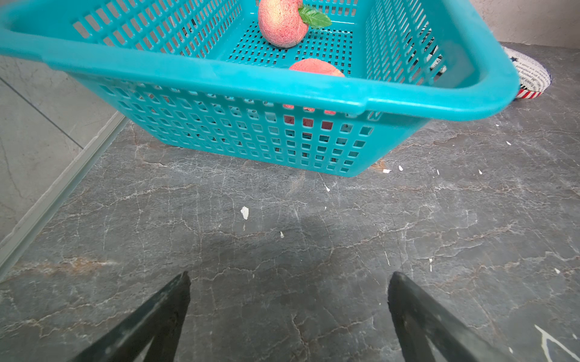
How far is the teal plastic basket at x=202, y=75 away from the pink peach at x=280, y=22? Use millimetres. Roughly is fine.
about 225 mm
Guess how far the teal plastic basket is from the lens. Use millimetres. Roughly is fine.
about 81 mm
